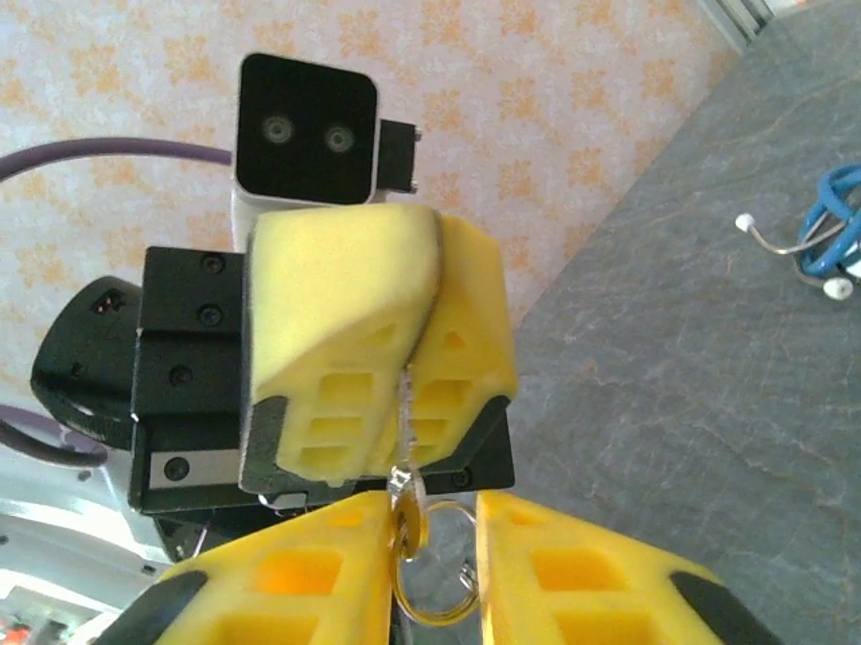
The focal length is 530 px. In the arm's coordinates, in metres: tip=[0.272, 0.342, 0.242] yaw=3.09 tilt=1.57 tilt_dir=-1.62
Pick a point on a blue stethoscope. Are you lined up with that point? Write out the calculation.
Blue stethoscope: at (826, 255)
Where the gripper would land if lowered vertically: (438, 515)
Error right in the image ~ 0.132 m
Error up in the image ~ 0.226 m
Image right, in the arm's axes = (cos(yaw), sin(yaw)) = (cos(3.09), sin(3.09)) = (-0.999, 0.052)
Image up, in the arm's axes = (-sin(yaw), cos(yaw)) = (-0.052, -0.999)
Move = error right * image right + error up * image up = 0.132 * (-0.999, 0.052) + 0.226 * (-0.052, -0.999) = (-0.144, -0.219) m
Goal = tip + move = (0.272, 0.342) + (-0.144, -0.219) = (0.128, 0.123) m
Distance to move = sqrt((-0.144)**2 + (-0.219)**2) = 0.262 m
Lined up (within 0.02 m)? 0.262 >= 0.02, so no
